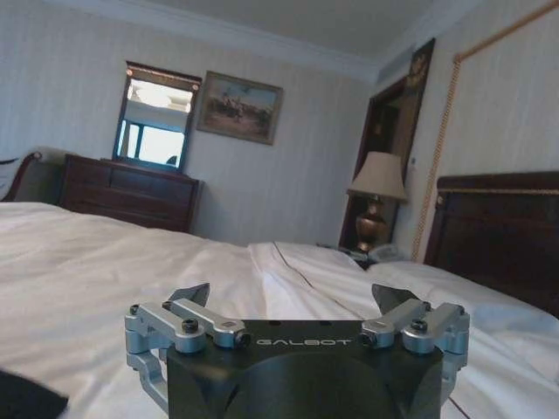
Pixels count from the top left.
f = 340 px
Q: Let me know the depth of the spot at (39, 139). I need it in m. A rough figure will do. Leave out the unit.
A: 3.4
Q: depth of the spot at (442, 80)
I need it in m. A rough figure will do. Leave out the unit.
A: 2.3
Q: Is the spot at (436, 65) nearer to the point the photo was taken from than the spot at (60, 260)? Answer yes or no.
A: no
Q: how far away is the spot at (330, 127) from the camera in this shot
I need it in m. A rough figure will do. Leave out the unit.
A: 3.7
Q: Distance of the spot at (140, 114) from the lens? I need it in m. A rough figure will do. Leave out the unit.
A: 3.4
Q: Checking: how far is the spot at (278, 115) from the spot at (140, 114)? I need it in m. A rough figure will do. Leave out the unit.
A: 1.4
Q: i need the depth for the spot at (278, 115)
I need it in m. A rough figure will do. Leave out the unit.
A: 3.6
Q: Distance, the spot at (436, 65) to the spot at (330, 127)? I need it in m. A rough figure will do. Leave out the unit.
A: 1.4
